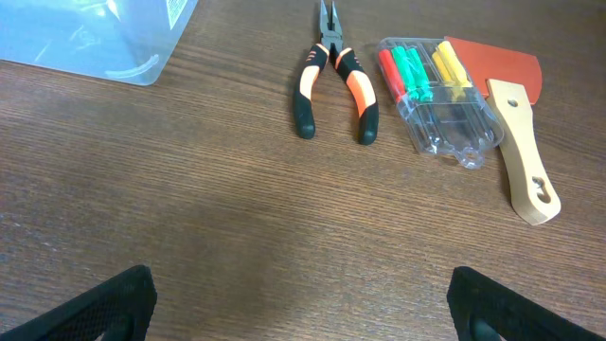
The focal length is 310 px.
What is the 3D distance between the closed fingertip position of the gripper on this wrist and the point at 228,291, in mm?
88

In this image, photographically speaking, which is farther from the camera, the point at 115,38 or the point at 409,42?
the point at 409,42

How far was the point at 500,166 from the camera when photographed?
24.3cm

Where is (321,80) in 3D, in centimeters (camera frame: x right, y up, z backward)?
(1.8, 7.4, -25.7)

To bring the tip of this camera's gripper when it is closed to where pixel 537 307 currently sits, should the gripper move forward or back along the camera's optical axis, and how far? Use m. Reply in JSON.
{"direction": "back", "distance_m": 0.028}

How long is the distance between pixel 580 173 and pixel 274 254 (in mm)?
263

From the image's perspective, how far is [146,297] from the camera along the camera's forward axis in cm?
9.0

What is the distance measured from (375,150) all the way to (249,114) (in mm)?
98

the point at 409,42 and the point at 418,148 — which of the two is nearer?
the point at 418,148

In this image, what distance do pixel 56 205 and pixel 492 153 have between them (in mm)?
308

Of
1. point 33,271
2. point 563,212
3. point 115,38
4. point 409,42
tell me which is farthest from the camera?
point 409,42

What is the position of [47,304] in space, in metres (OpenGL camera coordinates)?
(-0.125, -0.067, -0.151)

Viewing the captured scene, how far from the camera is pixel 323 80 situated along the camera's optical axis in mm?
257

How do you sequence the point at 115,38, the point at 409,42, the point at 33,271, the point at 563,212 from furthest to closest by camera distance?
1. the point at 409,42
2. the point at 563,212
3. the point at 115,38
4. the point at 33,271

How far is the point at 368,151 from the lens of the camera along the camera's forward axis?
229 millimetres

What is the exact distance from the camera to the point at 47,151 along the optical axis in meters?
0.189

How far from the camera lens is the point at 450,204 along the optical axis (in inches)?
8.58

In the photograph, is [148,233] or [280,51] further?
[280,51]

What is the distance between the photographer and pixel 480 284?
8.0cm

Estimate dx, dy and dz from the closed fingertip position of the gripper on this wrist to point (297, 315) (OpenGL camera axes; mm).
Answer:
(-1, -45, -72)

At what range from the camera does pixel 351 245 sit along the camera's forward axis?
0.191 m

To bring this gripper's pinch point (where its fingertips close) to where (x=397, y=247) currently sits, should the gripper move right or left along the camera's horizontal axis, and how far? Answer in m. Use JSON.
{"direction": "right", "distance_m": 0.062}

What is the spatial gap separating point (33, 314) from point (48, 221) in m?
0.048

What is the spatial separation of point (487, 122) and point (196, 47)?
0.780 feet

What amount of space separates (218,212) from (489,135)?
20.4cm

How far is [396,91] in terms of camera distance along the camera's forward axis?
24.6 cm

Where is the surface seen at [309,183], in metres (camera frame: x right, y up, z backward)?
(0.006, -0.009, -0.208)
